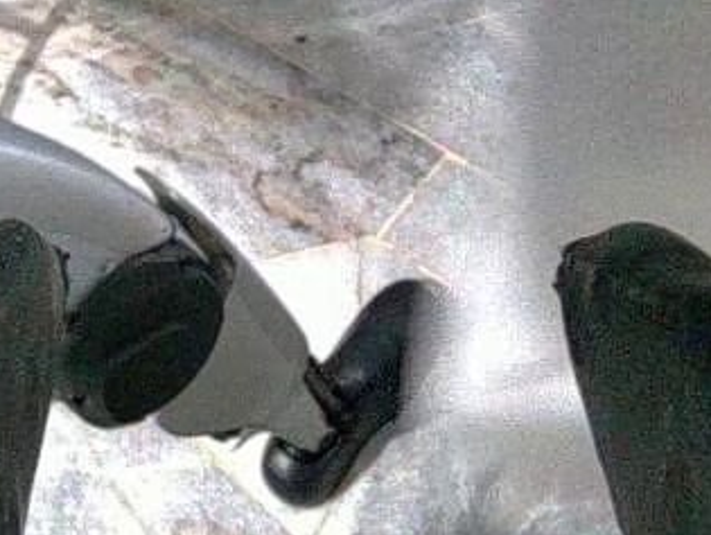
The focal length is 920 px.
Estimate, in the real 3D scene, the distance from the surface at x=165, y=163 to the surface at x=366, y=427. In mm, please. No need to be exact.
About 309 mm.
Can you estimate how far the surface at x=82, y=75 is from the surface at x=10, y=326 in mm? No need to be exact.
About 853 mm.
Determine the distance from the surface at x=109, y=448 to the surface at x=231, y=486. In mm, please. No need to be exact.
About 118 mm.
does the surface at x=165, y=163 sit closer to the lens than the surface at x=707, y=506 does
No.
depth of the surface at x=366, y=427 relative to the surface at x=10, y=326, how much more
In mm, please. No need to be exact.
About 595 mm.
